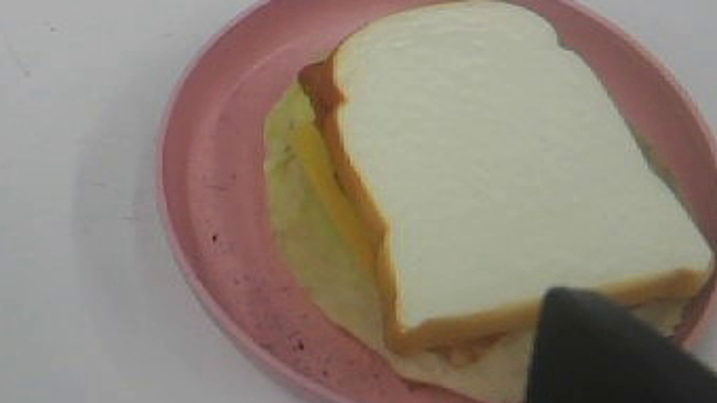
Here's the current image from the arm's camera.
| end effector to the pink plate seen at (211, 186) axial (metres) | 0.27 |
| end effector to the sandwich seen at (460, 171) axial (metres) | 0.23 |
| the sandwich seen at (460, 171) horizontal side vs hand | right |
